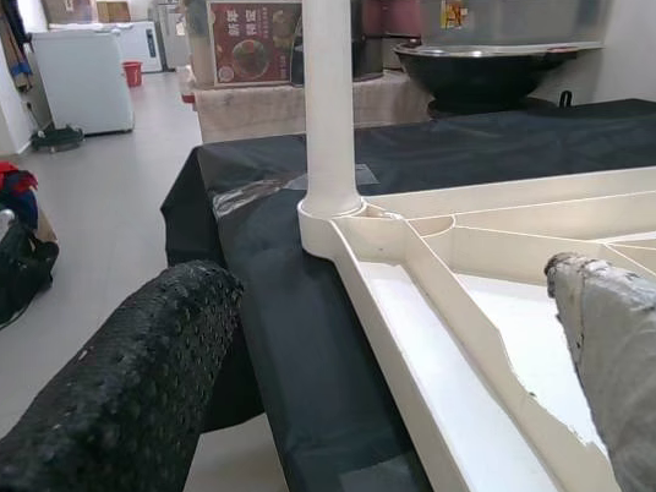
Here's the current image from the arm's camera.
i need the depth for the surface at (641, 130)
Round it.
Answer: Looks like 67 cm.
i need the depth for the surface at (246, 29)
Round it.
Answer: Looks like 111 cm.
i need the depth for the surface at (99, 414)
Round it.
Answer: Looks like 6 cm.
